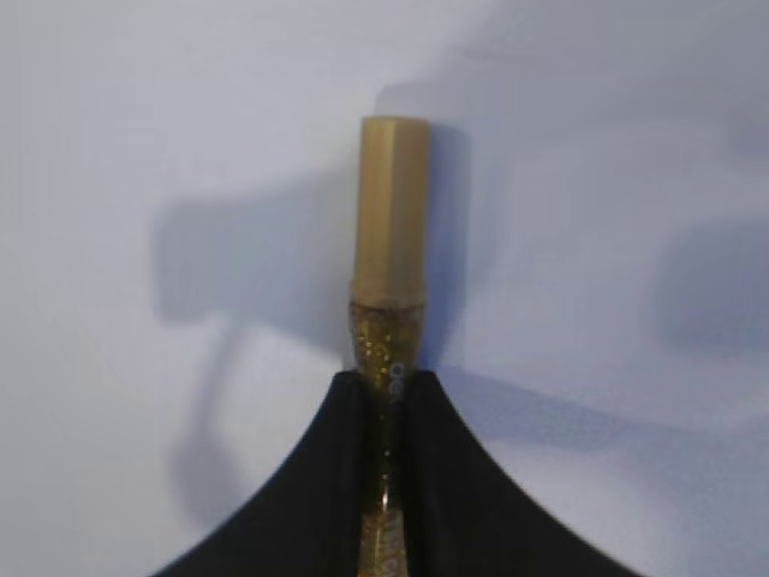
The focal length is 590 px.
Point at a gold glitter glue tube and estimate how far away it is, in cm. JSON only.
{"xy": [388, 279], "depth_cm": 10.4}
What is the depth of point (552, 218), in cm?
10.8
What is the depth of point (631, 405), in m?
0.117
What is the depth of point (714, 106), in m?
0.100
